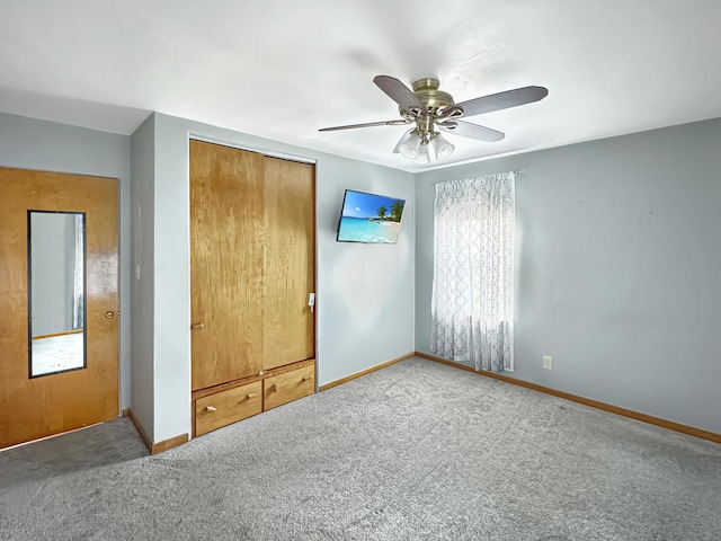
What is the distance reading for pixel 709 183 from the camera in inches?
104

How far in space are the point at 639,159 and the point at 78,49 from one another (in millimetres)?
3887

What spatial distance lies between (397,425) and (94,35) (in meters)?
3.08

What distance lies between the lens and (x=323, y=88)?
2137 mm

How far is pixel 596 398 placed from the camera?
3.25m

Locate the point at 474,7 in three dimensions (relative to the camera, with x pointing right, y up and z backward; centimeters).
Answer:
(45, 105, -141)

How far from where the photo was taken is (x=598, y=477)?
2252 millimetres

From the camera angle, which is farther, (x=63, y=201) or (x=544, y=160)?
(x=544, y=160)

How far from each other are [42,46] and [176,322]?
68.1 inches

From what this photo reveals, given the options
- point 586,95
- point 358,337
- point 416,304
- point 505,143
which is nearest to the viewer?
point 586,95

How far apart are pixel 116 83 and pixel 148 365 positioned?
1.89m

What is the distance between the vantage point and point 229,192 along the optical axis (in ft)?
9.58

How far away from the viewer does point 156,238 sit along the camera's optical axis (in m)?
2.52

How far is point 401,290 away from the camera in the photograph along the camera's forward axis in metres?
4.53

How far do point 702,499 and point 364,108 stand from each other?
3.15m

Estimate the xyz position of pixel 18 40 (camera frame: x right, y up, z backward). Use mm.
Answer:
(-1563, 1053, -1623)

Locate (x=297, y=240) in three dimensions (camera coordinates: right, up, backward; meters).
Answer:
(-0.60, 0.29, -3.43)

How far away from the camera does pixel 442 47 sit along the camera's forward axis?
1.69 m

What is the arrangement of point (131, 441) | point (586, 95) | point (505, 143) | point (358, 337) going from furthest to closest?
1. point (358, 337)
2. point (505, 143)
3. point (131, 441)
4. point (586, 95)

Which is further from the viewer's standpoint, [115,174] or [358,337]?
[358,337]

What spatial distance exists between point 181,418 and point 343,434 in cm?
122

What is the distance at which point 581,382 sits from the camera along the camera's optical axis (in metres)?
3.33

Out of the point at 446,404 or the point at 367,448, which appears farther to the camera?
the point at 446,404
